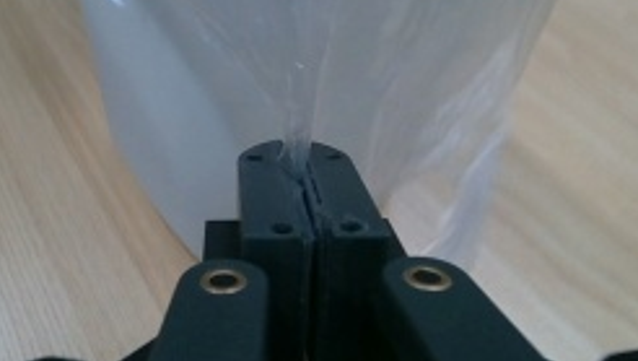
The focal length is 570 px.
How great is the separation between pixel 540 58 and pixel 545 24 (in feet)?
0.111

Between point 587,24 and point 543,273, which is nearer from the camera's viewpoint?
point 543,273

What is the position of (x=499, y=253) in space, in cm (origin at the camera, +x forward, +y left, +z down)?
(24.6, -7.3, 3.0)

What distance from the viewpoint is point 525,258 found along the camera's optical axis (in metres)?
0.247

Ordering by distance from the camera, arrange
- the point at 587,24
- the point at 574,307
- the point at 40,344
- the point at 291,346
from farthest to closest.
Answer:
the point at 587,24 > the point at 574,307 > the point at 40,344 > the point at 291,346

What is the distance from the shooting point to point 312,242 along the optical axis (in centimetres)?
8.0

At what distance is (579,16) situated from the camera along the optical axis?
14.28 inches

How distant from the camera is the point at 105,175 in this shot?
0.764 ft

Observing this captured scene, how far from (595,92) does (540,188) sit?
8.4cm

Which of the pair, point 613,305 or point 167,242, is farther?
point 613,305

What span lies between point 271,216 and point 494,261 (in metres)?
0.181

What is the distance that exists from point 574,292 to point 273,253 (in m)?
0.198

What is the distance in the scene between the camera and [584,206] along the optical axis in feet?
0.885

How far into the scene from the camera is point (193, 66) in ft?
0.391

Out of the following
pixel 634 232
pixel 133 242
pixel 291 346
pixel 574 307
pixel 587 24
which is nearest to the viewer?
pixel 291 346

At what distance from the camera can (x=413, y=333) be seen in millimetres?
64

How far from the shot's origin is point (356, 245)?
3.10 inches

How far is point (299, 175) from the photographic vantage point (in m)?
0.099

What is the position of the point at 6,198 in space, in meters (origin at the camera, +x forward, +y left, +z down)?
(0.218, 0.129, 0.008)

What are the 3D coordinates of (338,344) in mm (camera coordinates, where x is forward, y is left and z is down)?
(81, -2, 23)

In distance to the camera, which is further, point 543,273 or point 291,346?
point 543,273

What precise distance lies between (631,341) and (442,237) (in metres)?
0.077

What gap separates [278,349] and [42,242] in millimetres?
165
